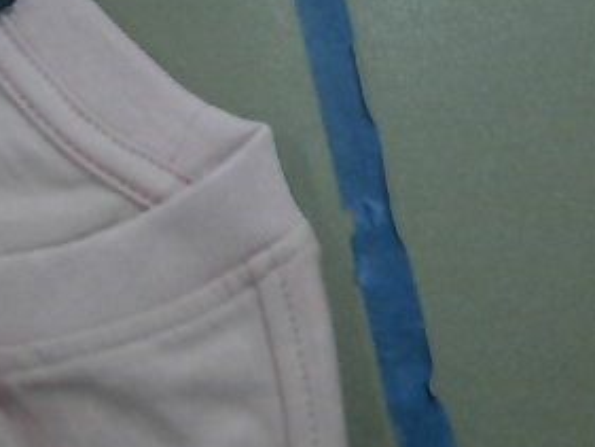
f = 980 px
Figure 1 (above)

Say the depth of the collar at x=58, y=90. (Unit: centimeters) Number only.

18.2

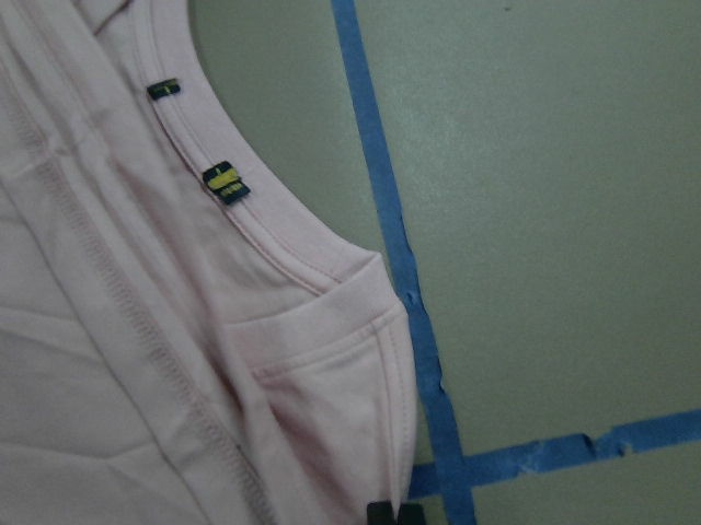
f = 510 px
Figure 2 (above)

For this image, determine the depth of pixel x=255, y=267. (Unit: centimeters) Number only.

18.8

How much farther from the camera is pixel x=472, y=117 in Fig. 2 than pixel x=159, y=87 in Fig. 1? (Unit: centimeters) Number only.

2.8

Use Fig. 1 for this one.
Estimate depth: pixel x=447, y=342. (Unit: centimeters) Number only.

18.0

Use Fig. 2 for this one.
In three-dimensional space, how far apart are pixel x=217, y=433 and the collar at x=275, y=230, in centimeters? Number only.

7.5

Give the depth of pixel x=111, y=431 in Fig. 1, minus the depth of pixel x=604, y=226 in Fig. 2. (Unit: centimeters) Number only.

-2.9

